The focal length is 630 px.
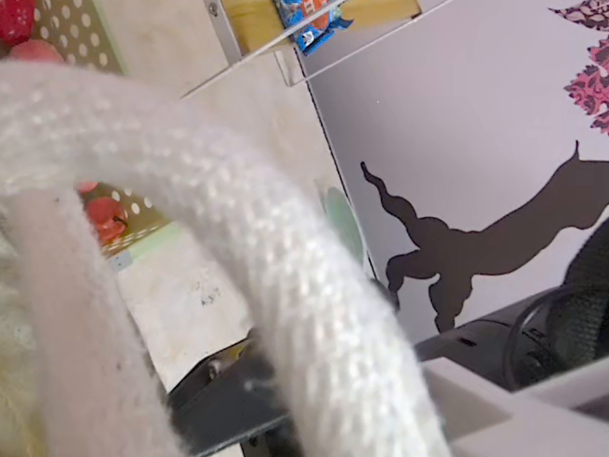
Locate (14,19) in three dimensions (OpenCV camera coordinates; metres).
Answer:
(-0.214, -0.146, 0.426)

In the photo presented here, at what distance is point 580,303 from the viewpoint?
215 mm

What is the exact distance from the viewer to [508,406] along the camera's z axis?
130mm

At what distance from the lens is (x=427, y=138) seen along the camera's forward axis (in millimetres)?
780

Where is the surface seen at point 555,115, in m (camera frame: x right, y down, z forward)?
(0.239, -0.107, 0.708)

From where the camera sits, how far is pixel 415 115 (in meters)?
0.779

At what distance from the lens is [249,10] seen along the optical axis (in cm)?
43.3

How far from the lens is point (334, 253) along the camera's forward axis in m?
0.074

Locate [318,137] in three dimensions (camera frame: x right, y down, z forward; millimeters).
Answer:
(8, -101, 760)

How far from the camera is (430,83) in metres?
0.761

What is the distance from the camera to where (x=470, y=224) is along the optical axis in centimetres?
78.1

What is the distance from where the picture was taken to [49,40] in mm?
455
